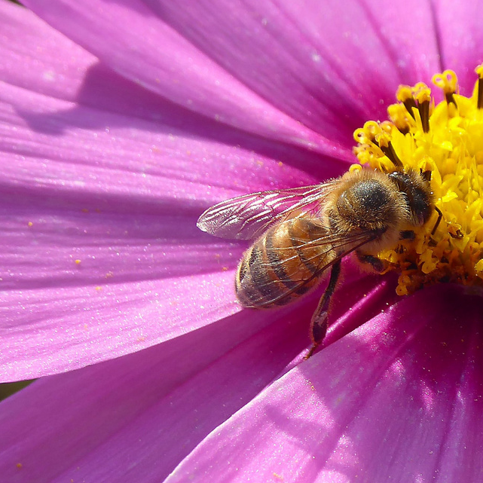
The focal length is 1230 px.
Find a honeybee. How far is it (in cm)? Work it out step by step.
Pixel: (317, 234)
Endpoints: (237, 266), (431, 193)
Apparent size = sqrt((431 - 237)^2 + (266 - 193)^2) = 207 px
True size: about 1.2 cm
Distance from the camera = focal length * true size / apparent size = 1230 * 1.2 / 207 = 7.1 cm
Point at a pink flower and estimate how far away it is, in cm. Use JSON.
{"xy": [423, 401], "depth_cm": 7.2}
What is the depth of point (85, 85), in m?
0.077
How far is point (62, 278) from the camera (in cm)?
7.3
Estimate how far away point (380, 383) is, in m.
0.072
